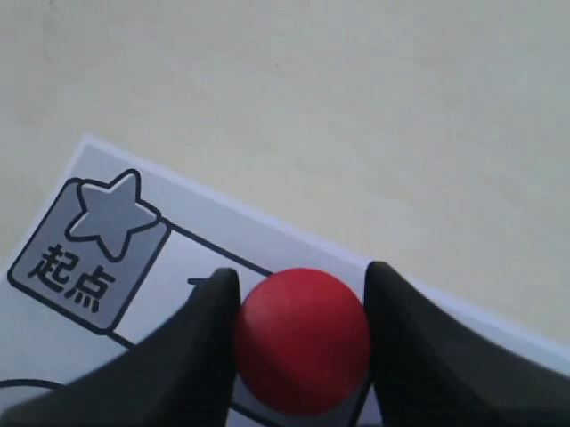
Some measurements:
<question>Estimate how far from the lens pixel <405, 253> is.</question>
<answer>164 millimetres.</answer>
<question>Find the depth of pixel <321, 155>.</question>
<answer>180 millimetres.</answer>
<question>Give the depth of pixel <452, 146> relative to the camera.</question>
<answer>175 millimetres.</answer>
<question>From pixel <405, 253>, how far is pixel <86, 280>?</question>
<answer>125 millimetres.</answer>
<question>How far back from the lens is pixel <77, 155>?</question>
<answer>193 millimetres.</answer>
